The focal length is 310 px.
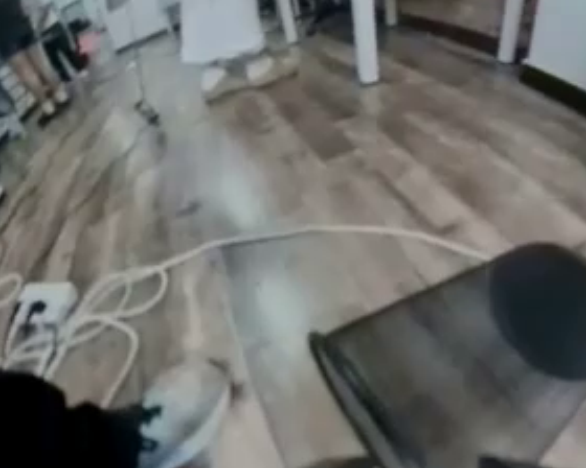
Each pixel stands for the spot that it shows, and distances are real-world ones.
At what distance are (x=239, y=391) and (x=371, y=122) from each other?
0.809 meters

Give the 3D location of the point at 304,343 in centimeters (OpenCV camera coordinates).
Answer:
(1.1, 16.0, 45.5)

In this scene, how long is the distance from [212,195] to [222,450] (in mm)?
597

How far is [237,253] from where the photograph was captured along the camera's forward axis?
64.3cm

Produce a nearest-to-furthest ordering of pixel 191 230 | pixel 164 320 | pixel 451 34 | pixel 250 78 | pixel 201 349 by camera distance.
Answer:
pixel 201 349, pixel 164 320, pixel 191 230, pixel 250 78, pixel 451 34

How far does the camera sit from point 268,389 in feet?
1.374

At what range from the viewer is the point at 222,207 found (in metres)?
0.780

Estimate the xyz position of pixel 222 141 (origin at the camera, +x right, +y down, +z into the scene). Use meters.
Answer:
(-0.228, -0.295, 1.070)

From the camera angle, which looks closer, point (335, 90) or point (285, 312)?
point (285, 312)

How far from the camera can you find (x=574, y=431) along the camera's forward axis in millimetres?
230

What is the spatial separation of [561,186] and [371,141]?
0.502m

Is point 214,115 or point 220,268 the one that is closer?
point 220,268

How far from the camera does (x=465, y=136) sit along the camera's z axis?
774mm

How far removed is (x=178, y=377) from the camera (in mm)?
409

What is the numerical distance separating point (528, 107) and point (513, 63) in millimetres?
593

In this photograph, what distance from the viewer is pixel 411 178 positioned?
681 millimetres

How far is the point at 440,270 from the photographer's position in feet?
1.563

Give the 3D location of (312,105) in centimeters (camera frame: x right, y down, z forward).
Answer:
(5.1, -44.7, 112.2)

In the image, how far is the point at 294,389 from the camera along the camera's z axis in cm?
40.7

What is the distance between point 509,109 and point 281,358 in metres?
1.016

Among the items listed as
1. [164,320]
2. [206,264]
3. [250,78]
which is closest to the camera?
[164,320]

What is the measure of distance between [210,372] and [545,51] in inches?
55.11

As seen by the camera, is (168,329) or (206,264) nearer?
(168,329)
